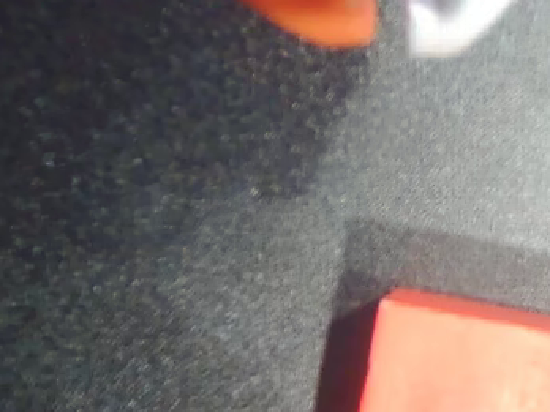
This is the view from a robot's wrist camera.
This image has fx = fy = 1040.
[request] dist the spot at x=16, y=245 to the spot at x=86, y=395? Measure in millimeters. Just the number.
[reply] 17
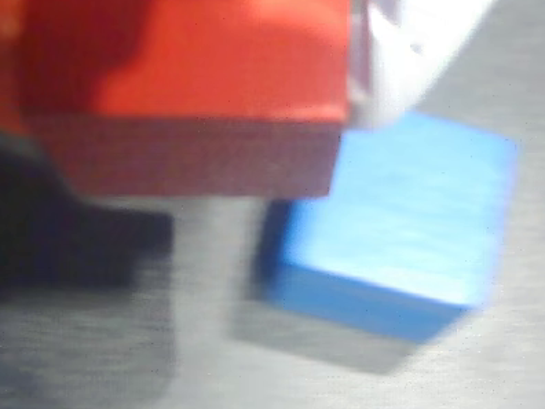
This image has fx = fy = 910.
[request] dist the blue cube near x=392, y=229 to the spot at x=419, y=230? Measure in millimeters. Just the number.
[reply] 4
